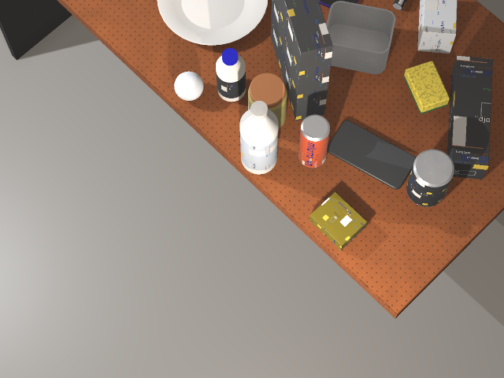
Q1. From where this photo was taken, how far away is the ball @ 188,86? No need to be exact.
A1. That's 7 feet.

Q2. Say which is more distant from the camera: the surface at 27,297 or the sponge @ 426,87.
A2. The surface at 27,297 is the farther one.

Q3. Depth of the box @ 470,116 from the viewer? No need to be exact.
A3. Roughly 7 feet from the viewpoint.

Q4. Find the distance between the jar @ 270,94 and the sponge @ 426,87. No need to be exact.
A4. It's about 1 foot.

